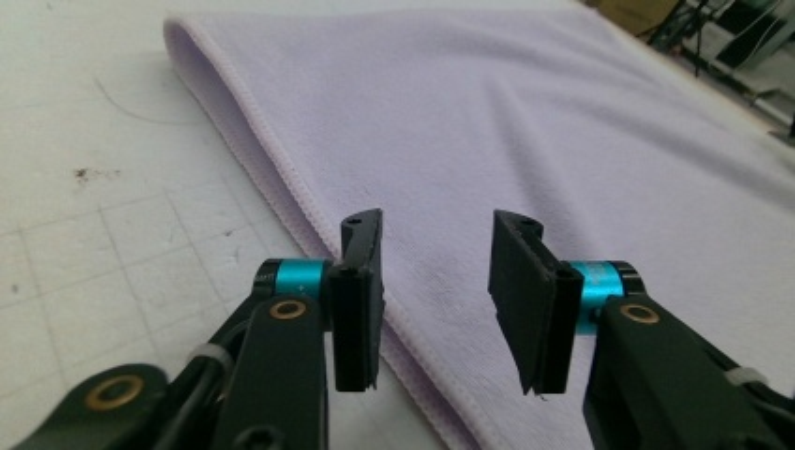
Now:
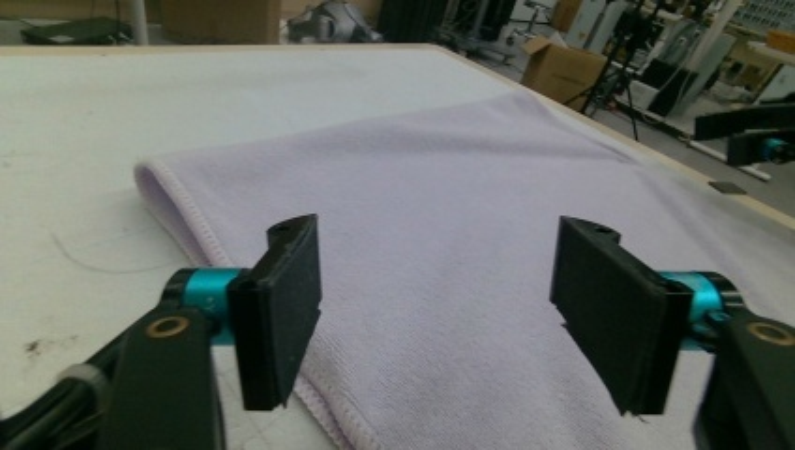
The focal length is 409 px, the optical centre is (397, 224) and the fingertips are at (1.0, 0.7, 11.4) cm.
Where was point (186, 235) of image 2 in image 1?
[226, 109]
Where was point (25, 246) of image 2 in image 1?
[71, 86]
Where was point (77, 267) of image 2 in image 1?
[119, 111]
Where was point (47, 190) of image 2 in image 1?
[88, 37]
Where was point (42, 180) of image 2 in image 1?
[83, 27]
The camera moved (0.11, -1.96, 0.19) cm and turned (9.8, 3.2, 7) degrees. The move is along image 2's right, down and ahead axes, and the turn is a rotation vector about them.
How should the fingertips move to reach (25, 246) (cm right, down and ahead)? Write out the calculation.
Same point in image 1: (71, 86)
Lens distortion: small
Without the rotation = (71, 86) rotated by (-9.8, -3.2, -7) degrees = (34, 197)
Shift in y = 197 - 246 = -49 px
Pixels from centre = 197 - 224 = -27 px
Depth = (focal length * move down - pixels from centre * move ahead) / shift = (409 * (-1.96) - (-27) * 0.19) / (-49) = (-801.64 - (-5.13)) / (-49) = -796.51 / (-49) = 16.3 cm
Right of the camera ≈ -15.0 cm
Down from the camera ≈ 0.9 cm
Offset = (right, down, depth) - fingertips = (-15.0, 0.9, 16.3) - (1.0, 0.7, 11.4) = (-16.0, 0.2, 4.9) cm
Between the fingers? no
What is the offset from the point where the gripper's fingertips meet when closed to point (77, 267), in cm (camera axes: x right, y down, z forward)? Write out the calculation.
Same point in image 1: (119, 111)
Lens distortion: small
Without the rotation = (119, 111) rotated by (-9.8, -3.2, -7) degrees = (84, 217)
Shift in y = 217 - 267 = -50 px
Pixels from centre = 217 - 224 = -7 px
Depth = (focal length * move down - pixels from centre * move ahead) / shift = (409 * (-1.96) - (-7) * 0.19) / (-50) = (-801.64 - (-1.33)) / (-50) = -800.31 / (-50) = 16.0 cm
Right of the camera ≈ -12.7 cm
Down from the camera ≈ 1.7 cm
Offset = (right, down, depth) - fingertips = (-12.7, 1.7, 16.0) - (1.0, 0.7, 11.4) = (-13.7, 1.0, 4.6) cm
Between the fingers? no
